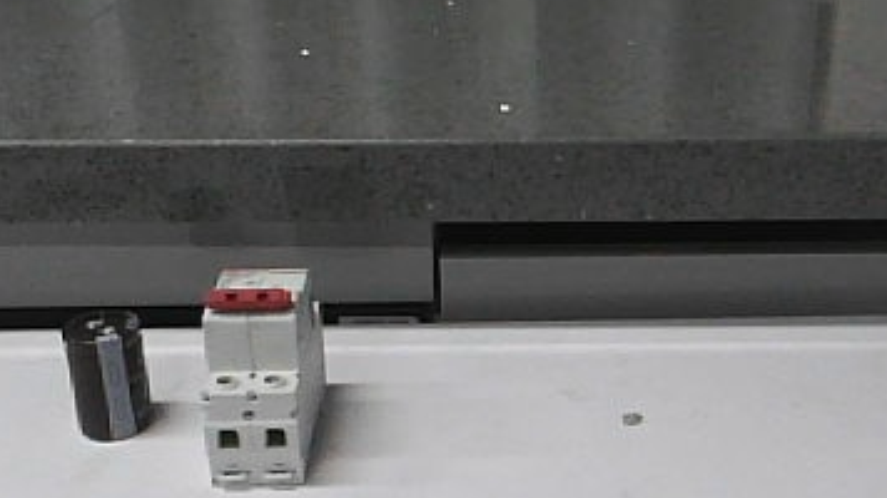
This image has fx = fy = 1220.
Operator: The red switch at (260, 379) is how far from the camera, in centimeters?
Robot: 44.5 cm
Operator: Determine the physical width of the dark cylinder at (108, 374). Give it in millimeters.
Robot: 29 mm
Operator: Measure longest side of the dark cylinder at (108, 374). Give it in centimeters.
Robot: 5.1 cm
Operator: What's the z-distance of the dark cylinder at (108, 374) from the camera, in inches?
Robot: 18.7 in
